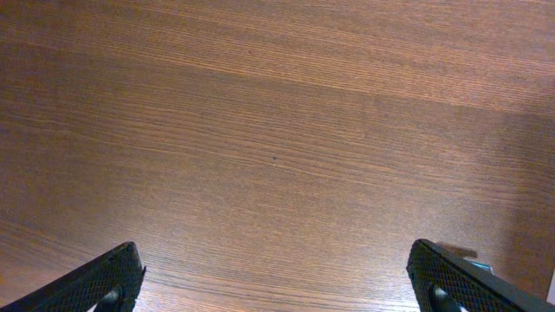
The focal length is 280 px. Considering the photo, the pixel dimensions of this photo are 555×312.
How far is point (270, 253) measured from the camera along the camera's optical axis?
1.085ft

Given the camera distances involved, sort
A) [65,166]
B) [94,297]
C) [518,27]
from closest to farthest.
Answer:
[94,297] < [518,27] < [65,166]

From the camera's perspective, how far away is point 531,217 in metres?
0.313

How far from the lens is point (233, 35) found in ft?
1.062

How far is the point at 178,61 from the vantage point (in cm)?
32.8

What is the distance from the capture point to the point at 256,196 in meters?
0.329

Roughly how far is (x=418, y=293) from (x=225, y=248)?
27.3cm

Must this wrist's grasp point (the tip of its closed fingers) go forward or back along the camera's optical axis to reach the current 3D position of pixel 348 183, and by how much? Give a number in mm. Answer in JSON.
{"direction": "forward", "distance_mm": 228}

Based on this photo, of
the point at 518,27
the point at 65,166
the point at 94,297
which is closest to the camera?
the point at 94,297

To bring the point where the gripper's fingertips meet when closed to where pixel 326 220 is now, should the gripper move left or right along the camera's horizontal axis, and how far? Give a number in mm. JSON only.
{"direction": "right", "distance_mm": 57}

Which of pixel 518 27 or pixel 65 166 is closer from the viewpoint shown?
pixel 518 27

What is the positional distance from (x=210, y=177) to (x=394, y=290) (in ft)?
0.825

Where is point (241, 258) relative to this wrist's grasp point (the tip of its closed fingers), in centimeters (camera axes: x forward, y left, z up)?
(23.8, 4.2, -8.7)

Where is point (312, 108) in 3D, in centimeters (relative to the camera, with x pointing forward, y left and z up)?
(32.2, -3.9, 5.5)

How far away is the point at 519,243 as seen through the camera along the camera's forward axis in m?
0.314

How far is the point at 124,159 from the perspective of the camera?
33.6cm

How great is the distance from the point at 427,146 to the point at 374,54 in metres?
0.120

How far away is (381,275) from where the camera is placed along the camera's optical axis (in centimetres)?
32.4

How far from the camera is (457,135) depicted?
0.314 meters

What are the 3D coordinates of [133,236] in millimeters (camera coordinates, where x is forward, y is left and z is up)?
(339, 175, -97)

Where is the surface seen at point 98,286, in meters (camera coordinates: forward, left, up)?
(0.073, 0.047, -0.034)

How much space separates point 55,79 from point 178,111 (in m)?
0.159

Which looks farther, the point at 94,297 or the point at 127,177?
the point at 127,177

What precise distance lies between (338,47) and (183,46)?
17.9 centimetres

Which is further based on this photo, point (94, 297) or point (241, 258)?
point (241, 258)

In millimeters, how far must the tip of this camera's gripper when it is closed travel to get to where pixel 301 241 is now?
243

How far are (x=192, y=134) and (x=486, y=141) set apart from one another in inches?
13.21
